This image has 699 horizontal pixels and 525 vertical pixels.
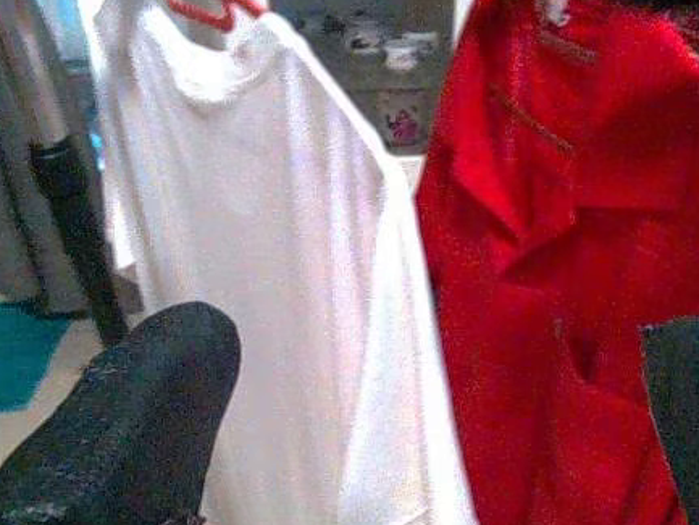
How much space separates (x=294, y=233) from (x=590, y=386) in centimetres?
23.8

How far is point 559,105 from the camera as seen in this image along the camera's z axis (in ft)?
1.466

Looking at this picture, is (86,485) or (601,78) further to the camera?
(601,78)

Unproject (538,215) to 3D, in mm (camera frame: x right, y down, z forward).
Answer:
(137, -34, 473)

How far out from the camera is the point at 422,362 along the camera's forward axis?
304mm

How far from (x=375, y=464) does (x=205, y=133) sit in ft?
0.731

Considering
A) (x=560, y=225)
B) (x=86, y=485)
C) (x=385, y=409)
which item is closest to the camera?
(x=86, y=485)

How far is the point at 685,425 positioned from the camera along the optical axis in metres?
0.086

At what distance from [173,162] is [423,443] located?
0.271 meters

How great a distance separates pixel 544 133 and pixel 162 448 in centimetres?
42.9

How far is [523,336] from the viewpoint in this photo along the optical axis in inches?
20.36

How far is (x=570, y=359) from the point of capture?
465 millimetres

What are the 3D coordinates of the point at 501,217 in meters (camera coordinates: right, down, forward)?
(0.113, -0.033, 0.485)

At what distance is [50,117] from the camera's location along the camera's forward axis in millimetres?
406

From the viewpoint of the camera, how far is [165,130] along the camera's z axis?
45.5 cm

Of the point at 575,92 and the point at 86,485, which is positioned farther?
the point at 575,92

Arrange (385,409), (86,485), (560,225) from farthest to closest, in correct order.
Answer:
(560,225) > (385,409) > (86,485)

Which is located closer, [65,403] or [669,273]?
[65,403]

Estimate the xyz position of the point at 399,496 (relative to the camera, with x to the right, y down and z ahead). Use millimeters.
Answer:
(26, 122, 335)

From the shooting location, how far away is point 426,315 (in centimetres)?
29.7

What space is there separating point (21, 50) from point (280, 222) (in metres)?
0.177

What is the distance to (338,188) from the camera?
12.33 inches

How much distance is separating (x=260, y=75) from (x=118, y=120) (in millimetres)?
197
